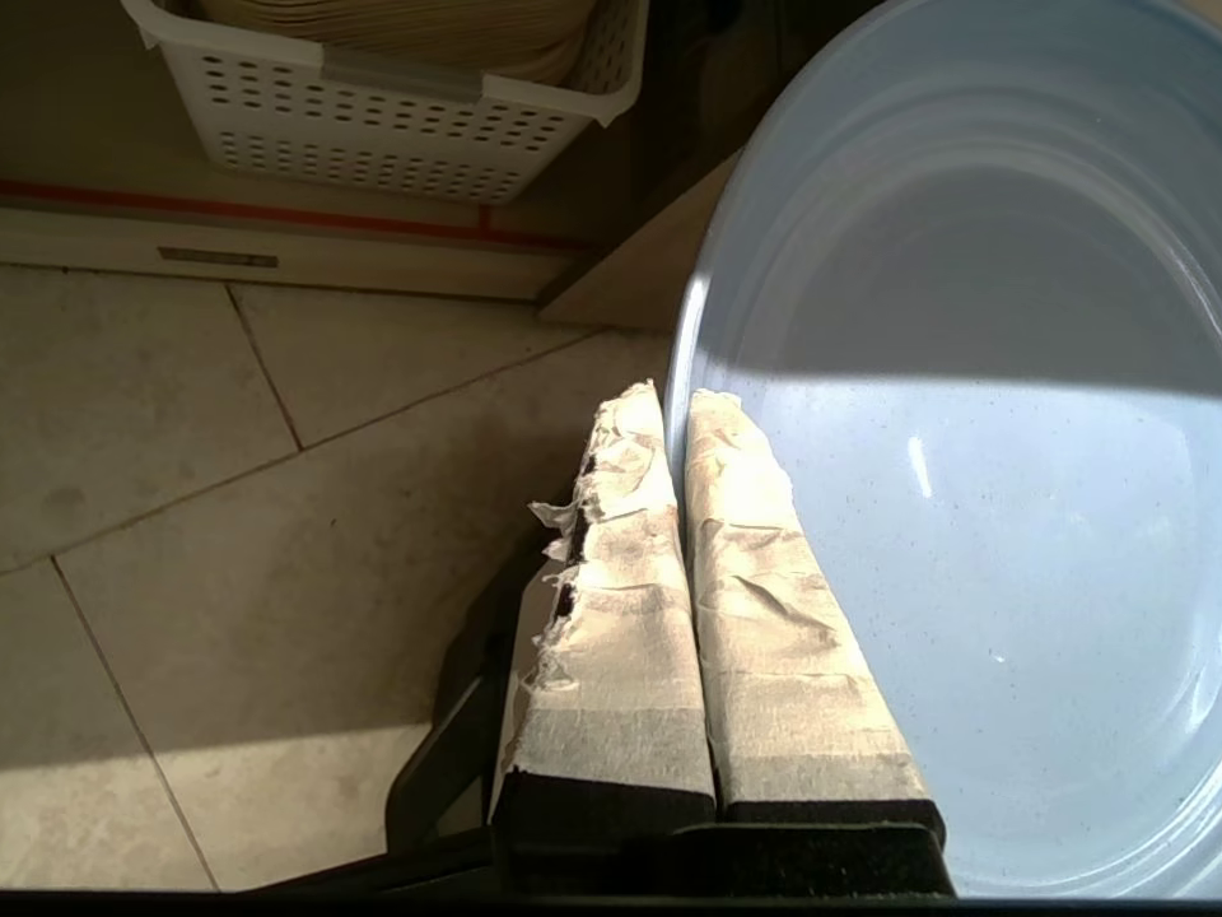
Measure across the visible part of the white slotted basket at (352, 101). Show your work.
Physical size: about 25.0 cm
Endpoints: (183, 101), (633, 101)
Size in the image = 633 - 183 = 450 px
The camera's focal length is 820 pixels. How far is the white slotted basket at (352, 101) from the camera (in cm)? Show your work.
Distance = focal length * physical size / size in the image = 820 * 25.0 / 450 = 45.6 cm
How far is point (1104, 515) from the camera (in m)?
0.175
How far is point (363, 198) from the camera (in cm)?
58.3
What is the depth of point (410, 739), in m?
0.658
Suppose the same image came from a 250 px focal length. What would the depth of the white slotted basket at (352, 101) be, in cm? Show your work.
Distance = focal length * physical size / size in the image = 250 * 25.0 / 450 = 13.9 cm
